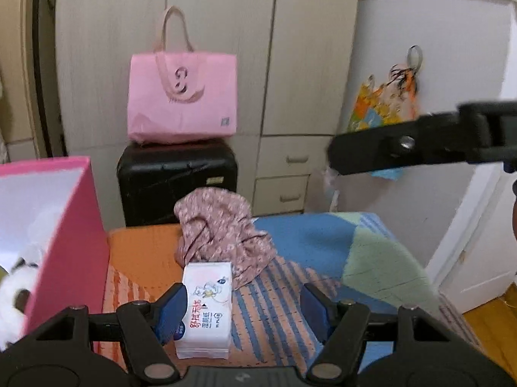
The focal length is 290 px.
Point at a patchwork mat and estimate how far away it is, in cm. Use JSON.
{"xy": [314, 246], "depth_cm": 32.2}
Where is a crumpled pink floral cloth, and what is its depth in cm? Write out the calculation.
Pixel: (222, 231)
Edges: (188, 194), (246, 283)
Apparent size = √((246 - 188)² + (283 - 194)²) = 106 px
True size ≈ 10.0 cm
Depth = focal length · true size / apparent size = 290 · 10.0 / 106 = 27.4 cm
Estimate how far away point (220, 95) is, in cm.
76.7
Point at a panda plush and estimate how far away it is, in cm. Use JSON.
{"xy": [14, 296], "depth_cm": 13.5}
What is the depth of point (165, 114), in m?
0.743
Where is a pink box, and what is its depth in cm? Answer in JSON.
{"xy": [77, 231], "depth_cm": 17.5}
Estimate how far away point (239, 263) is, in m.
0.262
